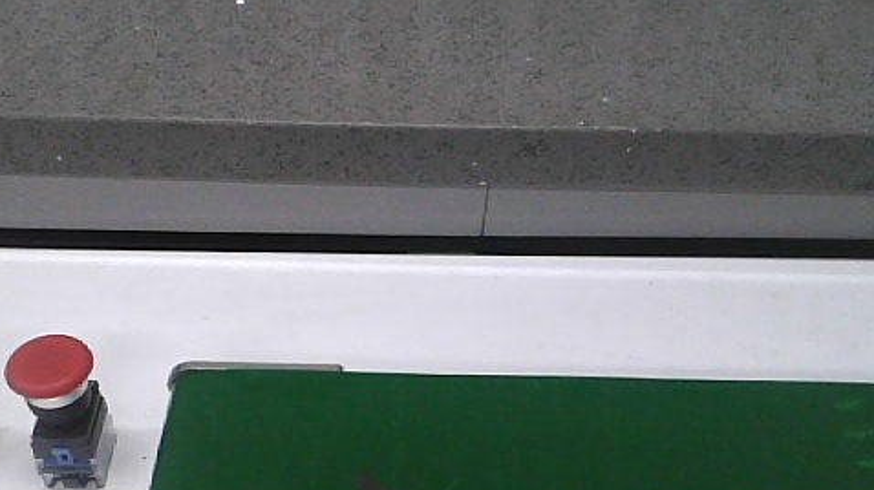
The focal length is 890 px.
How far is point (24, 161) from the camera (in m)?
0.535
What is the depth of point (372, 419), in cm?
39.2
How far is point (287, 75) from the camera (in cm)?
54.6
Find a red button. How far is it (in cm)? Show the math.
Position in the image: (48, 366)
Opposite edges: (6, 366), (92, 366)
Span in the image = 92 - 6 = 86 px
True span: about 3.8 cm
Depth = focal length * true span / span in the image = 890 * 3.8 / 86 = 39.3 cm
